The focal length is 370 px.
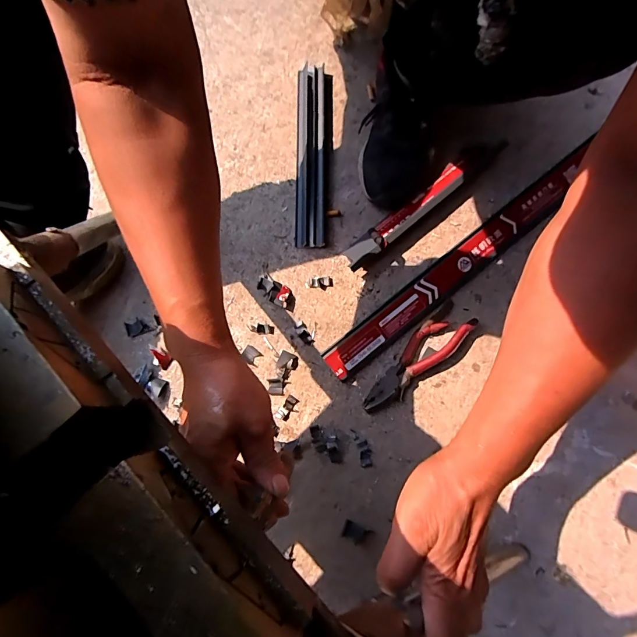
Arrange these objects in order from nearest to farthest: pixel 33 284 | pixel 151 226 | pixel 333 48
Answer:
pixel 33 284, pixel 151 226, pixel 333 48

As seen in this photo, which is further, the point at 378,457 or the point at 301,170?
the point at 301,170

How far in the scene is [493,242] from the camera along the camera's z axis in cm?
56.3

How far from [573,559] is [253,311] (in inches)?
21.33

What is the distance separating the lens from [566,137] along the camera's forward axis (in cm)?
62.6

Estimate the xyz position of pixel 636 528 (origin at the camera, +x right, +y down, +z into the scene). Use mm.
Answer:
(414, 274, 485)

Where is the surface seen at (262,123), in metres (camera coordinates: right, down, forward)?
(-0.095, -0.331, 0.632)

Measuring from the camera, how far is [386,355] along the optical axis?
1.804 ft

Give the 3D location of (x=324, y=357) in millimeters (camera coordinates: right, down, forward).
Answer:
(8, 55, 532)

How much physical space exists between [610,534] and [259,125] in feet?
2.594

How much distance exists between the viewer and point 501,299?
22.03 inches

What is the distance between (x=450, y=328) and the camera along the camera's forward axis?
549mm

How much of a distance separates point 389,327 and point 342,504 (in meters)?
0.251

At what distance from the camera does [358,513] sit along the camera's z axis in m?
0.502

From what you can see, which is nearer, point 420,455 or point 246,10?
point 420,455

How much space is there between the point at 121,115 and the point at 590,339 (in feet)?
1.152

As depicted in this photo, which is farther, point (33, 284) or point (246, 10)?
point (246, 10)

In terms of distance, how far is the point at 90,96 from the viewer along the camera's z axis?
0.254 m

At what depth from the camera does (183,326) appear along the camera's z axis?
288mm

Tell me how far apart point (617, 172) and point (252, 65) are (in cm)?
62.6

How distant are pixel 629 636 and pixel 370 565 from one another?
32.3cm

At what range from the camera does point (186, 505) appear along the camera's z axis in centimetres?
17.4

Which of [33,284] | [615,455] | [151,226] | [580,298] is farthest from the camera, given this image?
[615,455]
